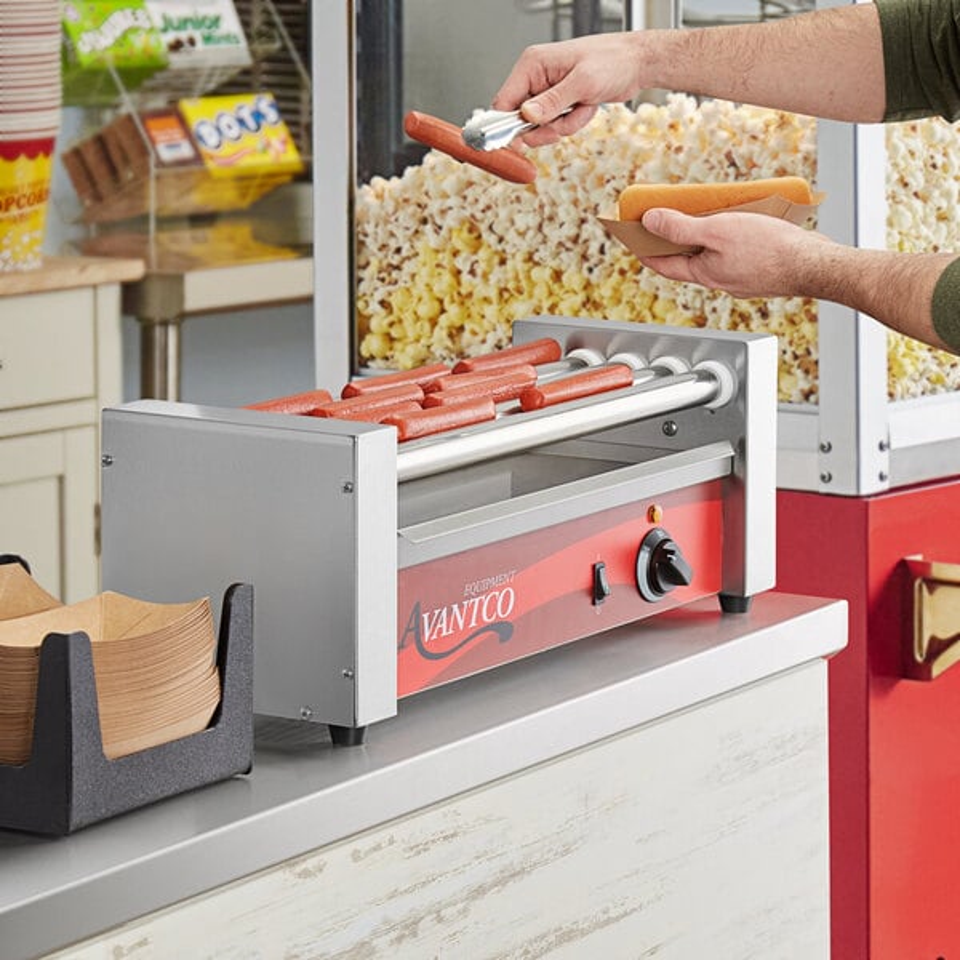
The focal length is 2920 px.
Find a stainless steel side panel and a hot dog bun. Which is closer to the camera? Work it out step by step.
Stainless steel side panel: pixel (266, 540), depth ≈ 206.3 cm
Hot dog bun: pixel (709, 196), depth ≈ 246.7 cm
Compare the depths: 206.3 < 246.7
Answer: stainless steel side panel
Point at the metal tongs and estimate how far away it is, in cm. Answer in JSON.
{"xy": [496, 128], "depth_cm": 237.9}
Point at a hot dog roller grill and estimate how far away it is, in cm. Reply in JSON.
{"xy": [453, 519], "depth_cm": 214.8}
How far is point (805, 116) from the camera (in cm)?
275.4
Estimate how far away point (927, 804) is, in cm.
282.9
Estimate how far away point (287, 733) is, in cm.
210.6
